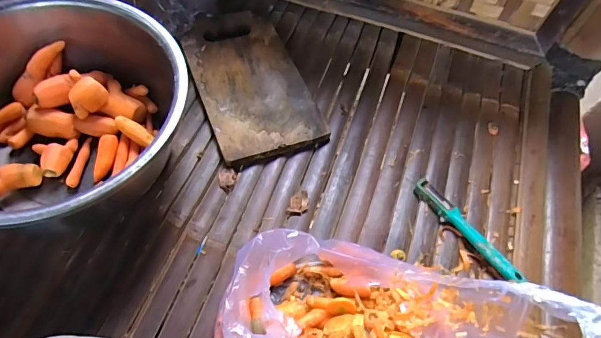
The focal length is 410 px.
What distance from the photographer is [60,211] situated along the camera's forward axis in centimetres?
36.0

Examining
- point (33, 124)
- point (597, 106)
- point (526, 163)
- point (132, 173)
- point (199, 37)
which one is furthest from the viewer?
point (597, 106)

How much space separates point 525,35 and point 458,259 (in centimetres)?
40.2

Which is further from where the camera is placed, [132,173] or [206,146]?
[206,146]

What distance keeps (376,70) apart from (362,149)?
163 mm

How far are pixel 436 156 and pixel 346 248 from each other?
245 mm

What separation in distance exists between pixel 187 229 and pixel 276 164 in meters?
0.149

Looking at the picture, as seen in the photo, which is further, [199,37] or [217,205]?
[199,37]

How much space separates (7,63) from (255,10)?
1.310 ft

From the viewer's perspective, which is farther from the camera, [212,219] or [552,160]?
[552,160]

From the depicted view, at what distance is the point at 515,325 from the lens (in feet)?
1.076

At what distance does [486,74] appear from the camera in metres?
0.688

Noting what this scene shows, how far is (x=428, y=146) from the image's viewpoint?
60.1cm

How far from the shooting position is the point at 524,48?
69.1cm

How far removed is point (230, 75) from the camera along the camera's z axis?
24.29 inches

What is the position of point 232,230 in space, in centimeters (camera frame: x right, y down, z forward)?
(-8.6, 7.7, 50.6)

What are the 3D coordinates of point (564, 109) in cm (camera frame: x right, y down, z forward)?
(41.6, -9.3, 66.2)

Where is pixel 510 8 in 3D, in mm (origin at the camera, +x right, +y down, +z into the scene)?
(328, -252, 656)

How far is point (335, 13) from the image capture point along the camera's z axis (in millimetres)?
741

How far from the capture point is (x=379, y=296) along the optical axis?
439mm

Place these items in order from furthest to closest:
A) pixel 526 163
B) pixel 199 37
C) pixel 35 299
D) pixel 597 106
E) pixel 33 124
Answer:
1. pixel 597 106
2. pixel 199 37
3. pixel 526 163
4. pixel 33 124
5. pixel 35 299

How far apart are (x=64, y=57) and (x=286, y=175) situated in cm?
34.7

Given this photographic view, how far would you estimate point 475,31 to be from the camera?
69.4 centimetres
